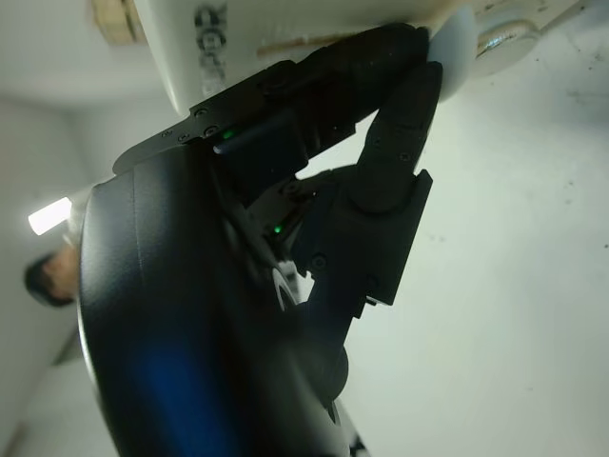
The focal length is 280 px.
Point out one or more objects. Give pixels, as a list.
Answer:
- white lever knob (457, 52)

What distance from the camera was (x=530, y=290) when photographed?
5.97 inches

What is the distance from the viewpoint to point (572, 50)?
11.2 cm

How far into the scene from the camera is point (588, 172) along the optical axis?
0.118m

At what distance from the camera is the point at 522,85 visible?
0.132 m

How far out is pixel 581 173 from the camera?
12.0 centimetres

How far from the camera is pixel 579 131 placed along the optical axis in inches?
4.60

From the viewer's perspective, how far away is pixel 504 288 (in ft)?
0.539

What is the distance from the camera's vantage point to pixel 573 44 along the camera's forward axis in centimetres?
11.1
